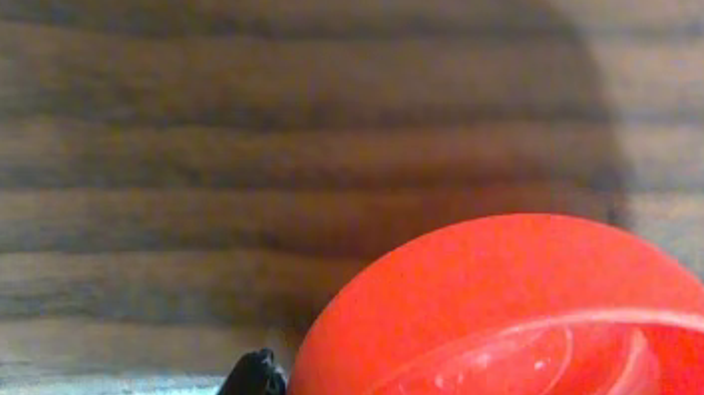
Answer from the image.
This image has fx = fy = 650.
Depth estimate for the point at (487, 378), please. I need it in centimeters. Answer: 10.3
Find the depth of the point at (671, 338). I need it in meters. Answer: 0.098
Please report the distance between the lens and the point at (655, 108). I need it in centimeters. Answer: 10.2
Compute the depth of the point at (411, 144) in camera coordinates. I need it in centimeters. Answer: 9.6
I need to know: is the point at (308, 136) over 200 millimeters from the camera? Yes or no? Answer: no
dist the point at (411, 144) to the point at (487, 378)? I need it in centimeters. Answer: 3.8
